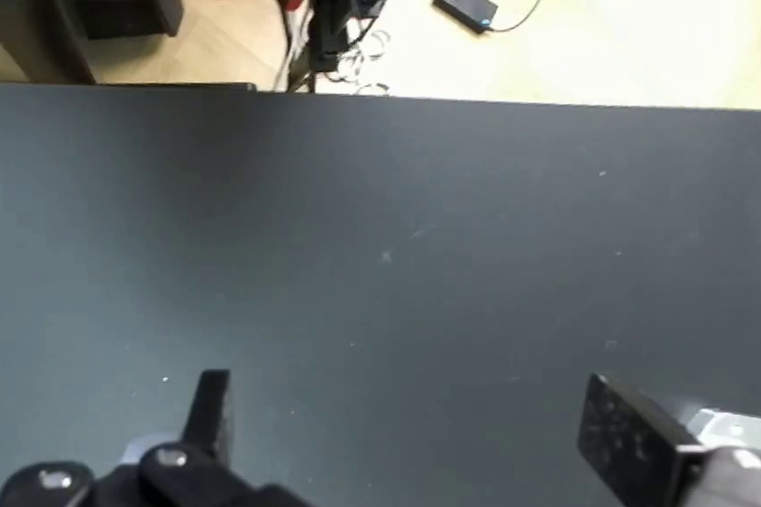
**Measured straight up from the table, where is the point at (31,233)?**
0.0 centimetres

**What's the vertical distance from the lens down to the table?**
48.5 centimetres

